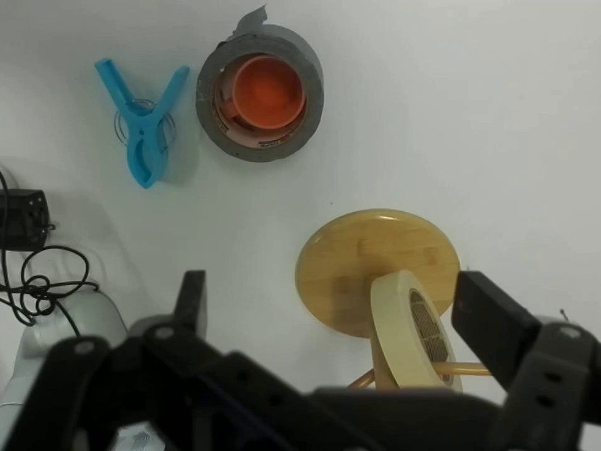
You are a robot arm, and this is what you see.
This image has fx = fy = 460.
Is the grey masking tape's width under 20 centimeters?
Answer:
yes
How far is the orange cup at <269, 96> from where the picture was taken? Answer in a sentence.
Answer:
Its depth is about 39.6 centimeters.
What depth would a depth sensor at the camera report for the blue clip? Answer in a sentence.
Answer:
I'd estimate 44.4 centimeters.
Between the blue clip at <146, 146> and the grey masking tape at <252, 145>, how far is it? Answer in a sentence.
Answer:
The distance is about 11.8 centimeters.
